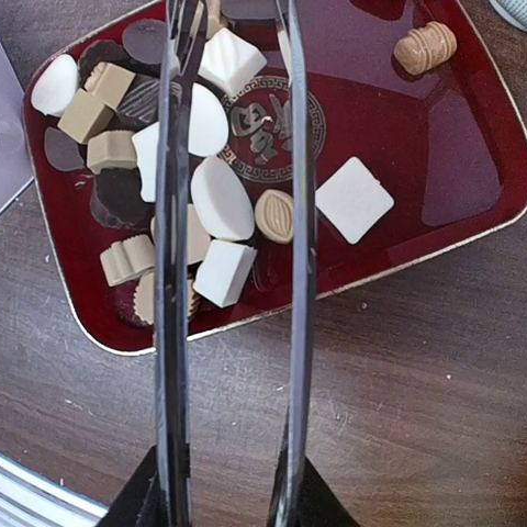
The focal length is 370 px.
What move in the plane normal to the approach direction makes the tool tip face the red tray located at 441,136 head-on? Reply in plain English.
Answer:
Jog 10.7cm right and 8.1cm up.
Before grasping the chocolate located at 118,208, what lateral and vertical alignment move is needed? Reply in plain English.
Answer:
I'd say 4.8cm left and 4.3cm up.
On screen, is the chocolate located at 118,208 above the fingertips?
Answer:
Yes.
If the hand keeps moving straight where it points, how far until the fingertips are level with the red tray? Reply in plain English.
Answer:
Roughly 10.3cm ahead of the tips.
